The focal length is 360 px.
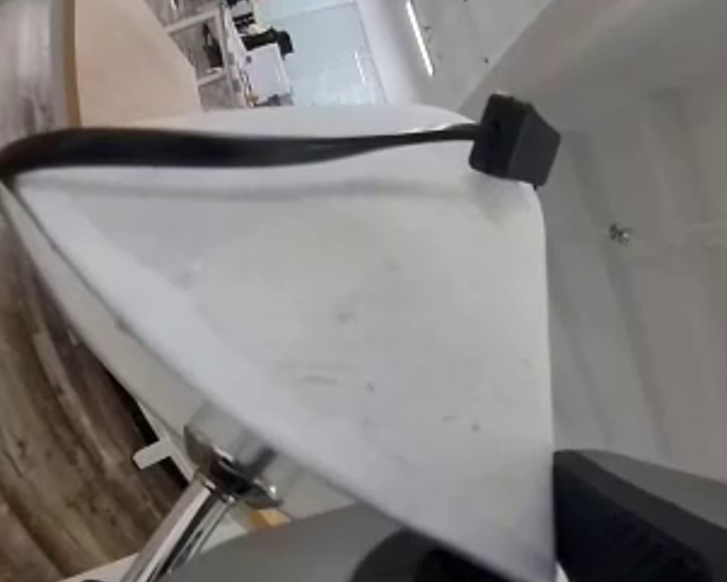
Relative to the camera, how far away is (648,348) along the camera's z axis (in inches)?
124.86

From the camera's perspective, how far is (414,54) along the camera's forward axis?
562.7 cm

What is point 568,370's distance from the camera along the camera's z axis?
5351mm

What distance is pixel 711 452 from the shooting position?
8.457 ft

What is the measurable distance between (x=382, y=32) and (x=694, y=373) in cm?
681.5

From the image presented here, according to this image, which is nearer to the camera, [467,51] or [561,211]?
[561,211]

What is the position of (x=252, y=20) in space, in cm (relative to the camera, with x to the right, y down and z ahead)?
(-192.1, -379.9, 493.6)

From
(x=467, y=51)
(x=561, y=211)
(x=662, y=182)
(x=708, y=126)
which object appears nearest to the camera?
(x=708, y=126)

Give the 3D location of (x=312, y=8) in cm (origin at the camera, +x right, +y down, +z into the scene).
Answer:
(-123.7, -467.3, 562.7)

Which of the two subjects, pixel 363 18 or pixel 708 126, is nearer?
pixel 708 126

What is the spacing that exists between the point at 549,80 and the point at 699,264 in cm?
211.4

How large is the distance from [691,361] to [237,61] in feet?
14.869

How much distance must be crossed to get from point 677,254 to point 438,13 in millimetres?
5389

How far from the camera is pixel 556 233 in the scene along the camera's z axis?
13.619ft

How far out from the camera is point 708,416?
2.498m

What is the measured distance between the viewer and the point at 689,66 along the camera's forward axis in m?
1.367

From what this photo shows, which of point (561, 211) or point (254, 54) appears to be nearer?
point (254, 54)

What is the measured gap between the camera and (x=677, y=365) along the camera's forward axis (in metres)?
2.793

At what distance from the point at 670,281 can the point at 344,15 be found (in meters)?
6.509

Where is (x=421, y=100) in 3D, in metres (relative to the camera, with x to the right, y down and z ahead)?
(0.788, -3.239, 5.828)

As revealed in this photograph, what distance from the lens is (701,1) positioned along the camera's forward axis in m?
0.691

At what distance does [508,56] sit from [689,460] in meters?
4.813

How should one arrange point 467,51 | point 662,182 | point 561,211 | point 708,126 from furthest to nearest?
point 467,51
point 561,211
point 662,182
point 708,126
